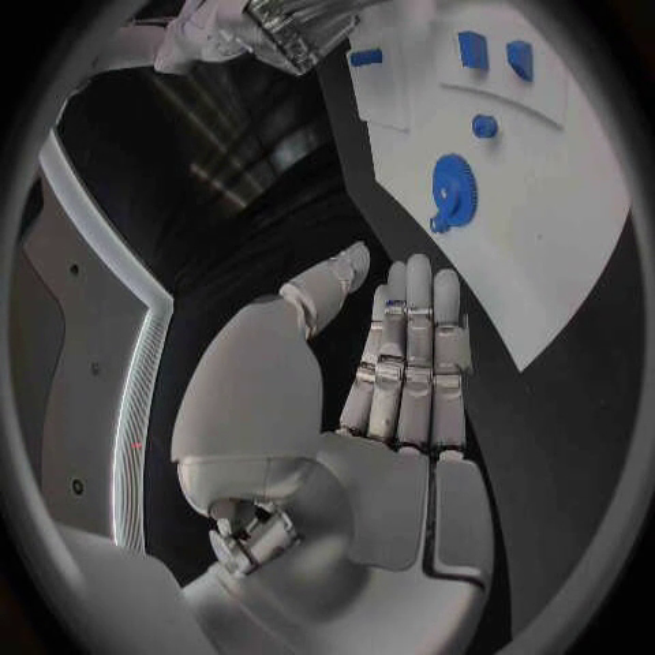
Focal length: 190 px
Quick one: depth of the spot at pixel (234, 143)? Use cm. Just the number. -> 80.4
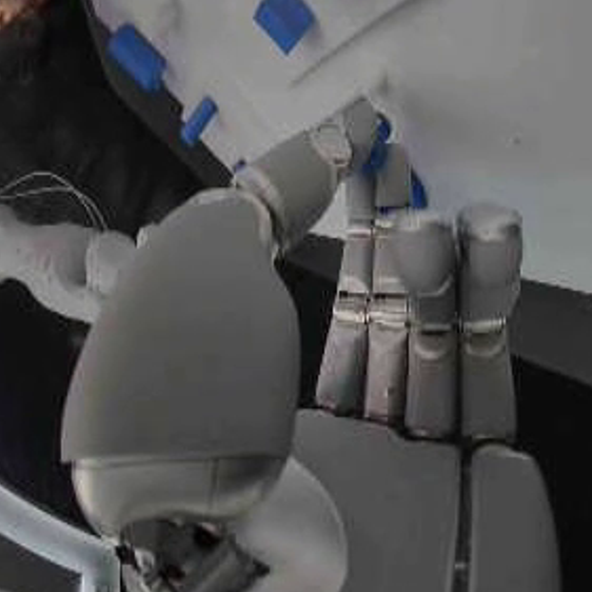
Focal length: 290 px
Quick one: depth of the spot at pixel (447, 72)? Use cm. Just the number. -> 9.0
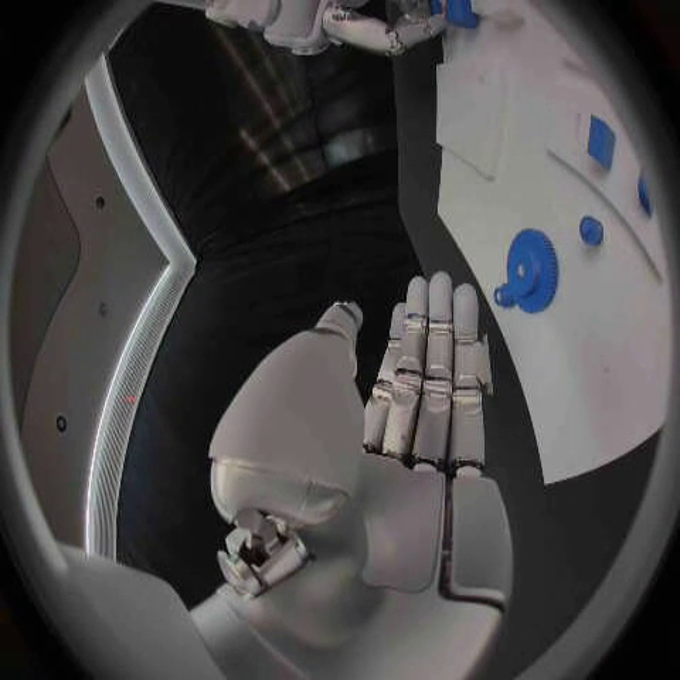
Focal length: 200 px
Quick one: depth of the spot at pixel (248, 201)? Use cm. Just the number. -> 117.8
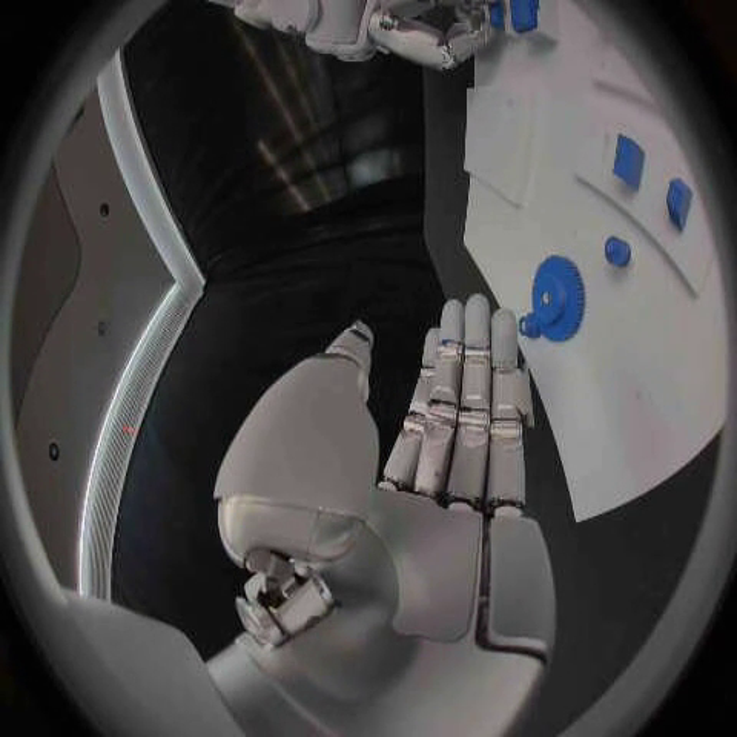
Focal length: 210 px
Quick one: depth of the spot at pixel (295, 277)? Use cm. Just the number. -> 118.2
